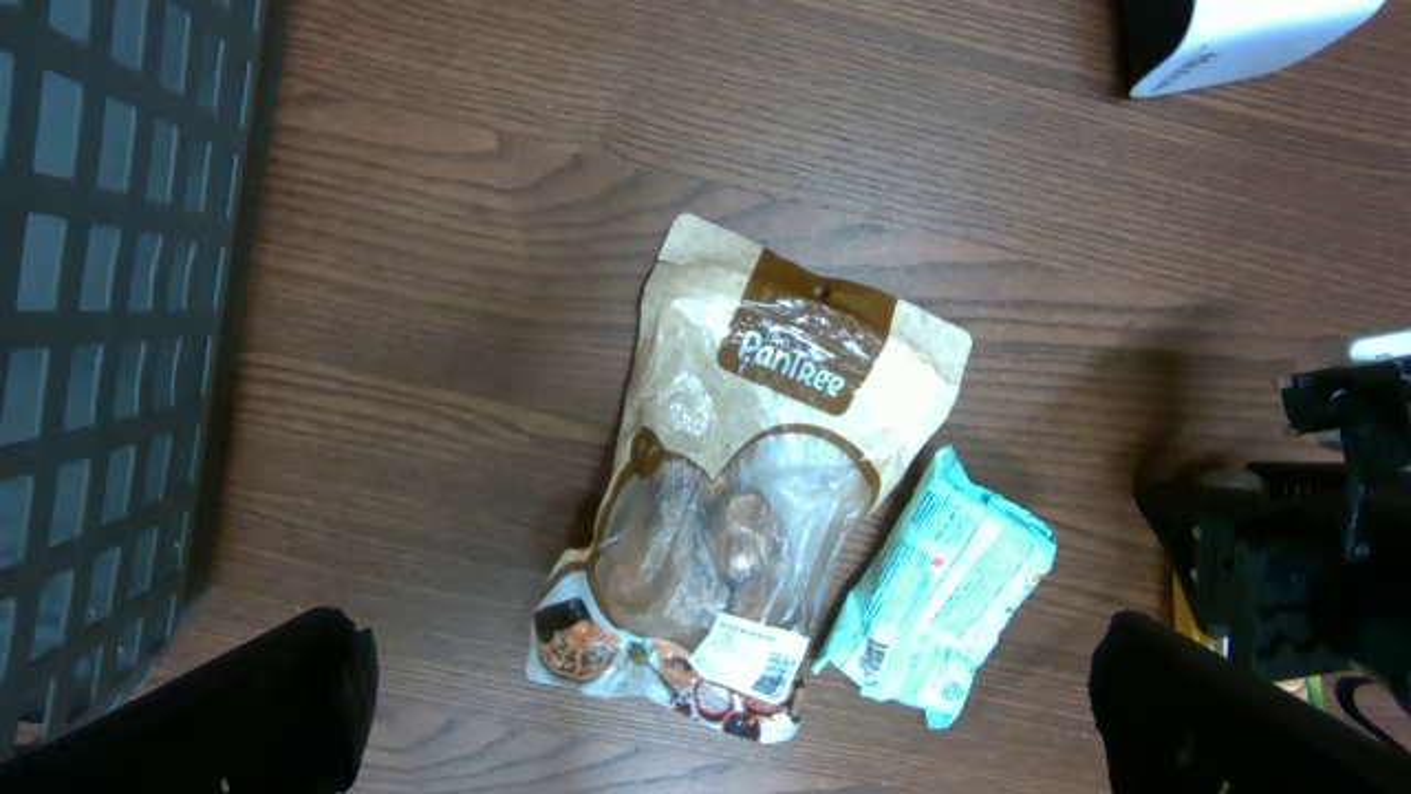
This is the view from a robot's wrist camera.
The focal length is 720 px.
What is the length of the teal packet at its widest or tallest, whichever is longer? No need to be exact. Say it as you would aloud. Five inches
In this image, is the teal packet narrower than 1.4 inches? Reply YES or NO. NO
